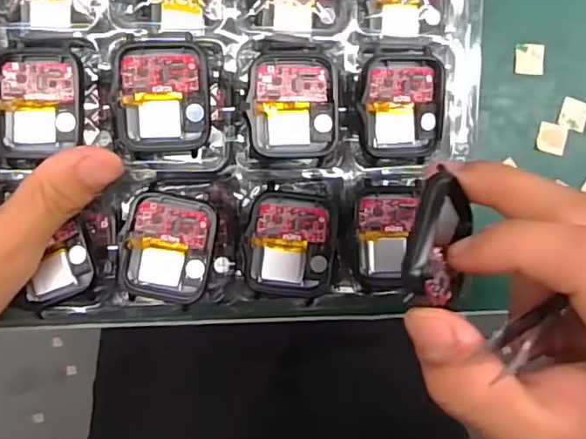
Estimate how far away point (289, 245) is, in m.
0.239
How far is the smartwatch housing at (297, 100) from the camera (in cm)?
23.9
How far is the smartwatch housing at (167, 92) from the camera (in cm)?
22.9
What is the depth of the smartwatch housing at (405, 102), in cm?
24.5
